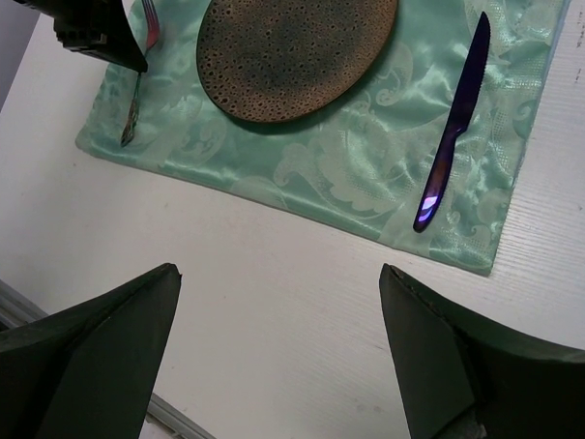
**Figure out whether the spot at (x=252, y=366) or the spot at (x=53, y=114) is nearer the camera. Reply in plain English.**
The spot at (x=252, y=366), I think.

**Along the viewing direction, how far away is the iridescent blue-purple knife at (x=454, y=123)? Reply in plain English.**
Estimated at 13.5 in.

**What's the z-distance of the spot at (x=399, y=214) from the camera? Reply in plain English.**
It's roughly 13.7 in from the lens.

